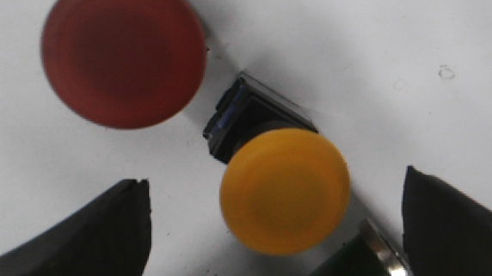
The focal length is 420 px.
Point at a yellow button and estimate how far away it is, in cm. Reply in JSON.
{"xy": [285, 183], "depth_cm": 11.8}
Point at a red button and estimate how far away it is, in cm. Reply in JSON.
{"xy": [125, 47], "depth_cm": 10.1}
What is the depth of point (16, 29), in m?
0.164
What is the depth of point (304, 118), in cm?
17.4
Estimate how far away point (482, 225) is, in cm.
8.3
